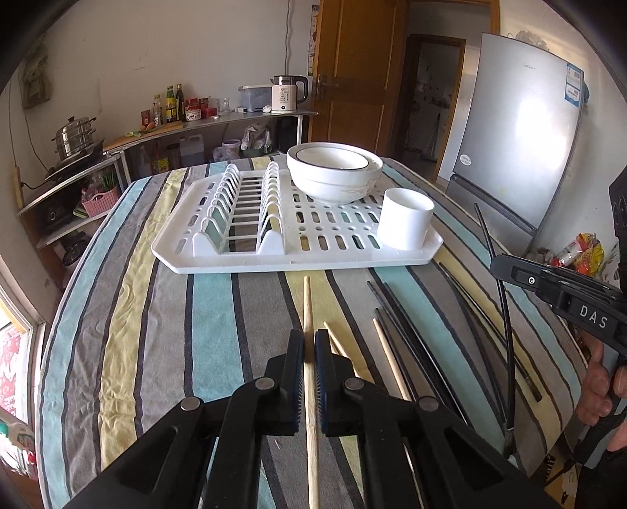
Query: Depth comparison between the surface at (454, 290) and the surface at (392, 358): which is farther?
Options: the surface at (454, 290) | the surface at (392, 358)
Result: the surface at (454, 290)
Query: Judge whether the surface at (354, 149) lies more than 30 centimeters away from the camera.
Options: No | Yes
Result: Yes
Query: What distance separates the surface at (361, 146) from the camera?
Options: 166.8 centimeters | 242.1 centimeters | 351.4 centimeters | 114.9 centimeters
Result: 166.8 centimeters
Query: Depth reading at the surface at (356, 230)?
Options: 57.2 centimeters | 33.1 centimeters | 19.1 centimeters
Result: 33.1 centimeters
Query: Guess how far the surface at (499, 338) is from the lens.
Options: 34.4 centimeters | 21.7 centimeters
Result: 21.7 centimeters
